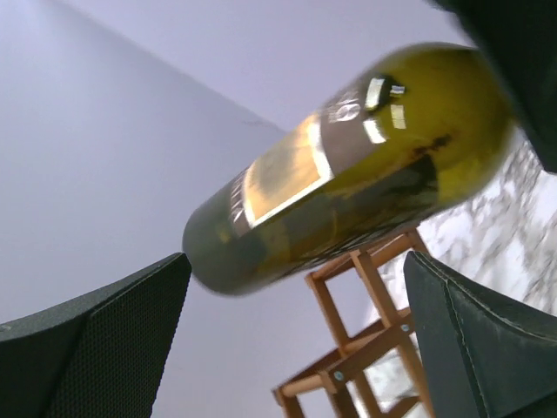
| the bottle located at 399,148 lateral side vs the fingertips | right |
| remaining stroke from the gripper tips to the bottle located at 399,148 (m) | 0.03 |
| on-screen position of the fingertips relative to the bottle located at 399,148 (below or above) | below |
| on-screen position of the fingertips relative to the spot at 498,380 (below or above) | above |
